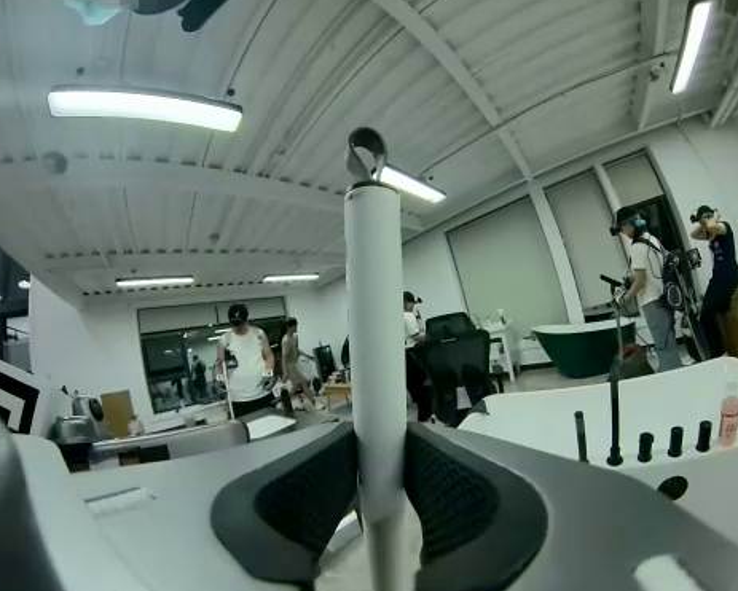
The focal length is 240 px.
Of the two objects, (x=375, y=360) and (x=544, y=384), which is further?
(x=544, y=384)

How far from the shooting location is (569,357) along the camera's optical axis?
7.023ft

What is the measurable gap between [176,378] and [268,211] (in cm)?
385.9

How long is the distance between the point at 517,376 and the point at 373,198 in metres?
3.718

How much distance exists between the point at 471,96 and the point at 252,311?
5.170 m

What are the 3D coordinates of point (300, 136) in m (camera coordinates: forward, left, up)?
(1.741, 0.573, 1.305)

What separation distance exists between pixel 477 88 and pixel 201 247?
12.391 feet

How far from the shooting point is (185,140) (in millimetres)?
1426

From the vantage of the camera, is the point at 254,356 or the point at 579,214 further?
the point at 579,214

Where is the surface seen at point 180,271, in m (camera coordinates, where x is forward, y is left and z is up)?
(3.322, 3.006, 0.390)

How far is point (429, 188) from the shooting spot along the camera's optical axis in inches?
98.52

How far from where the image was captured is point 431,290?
13.852 feet

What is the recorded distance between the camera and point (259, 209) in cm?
269.7

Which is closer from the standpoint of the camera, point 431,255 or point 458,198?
point 458,198

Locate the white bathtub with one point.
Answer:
[734, 485]

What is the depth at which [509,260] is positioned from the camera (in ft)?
10.817

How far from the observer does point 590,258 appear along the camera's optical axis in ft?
8.090

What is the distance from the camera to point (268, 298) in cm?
511.1
